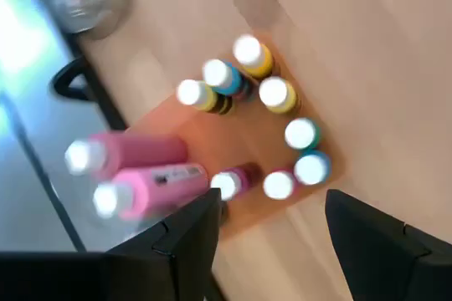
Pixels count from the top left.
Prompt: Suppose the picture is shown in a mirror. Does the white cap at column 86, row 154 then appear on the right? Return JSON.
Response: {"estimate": "yes"}

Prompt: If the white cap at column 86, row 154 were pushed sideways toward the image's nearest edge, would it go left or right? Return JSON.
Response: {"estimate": "left"}

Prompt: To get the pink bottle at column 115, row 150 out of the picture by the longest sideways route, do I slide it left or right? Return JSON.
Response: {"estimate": "right"}

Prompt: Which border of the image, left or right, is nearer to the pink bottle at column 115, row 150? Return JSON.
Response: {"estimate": "left"}

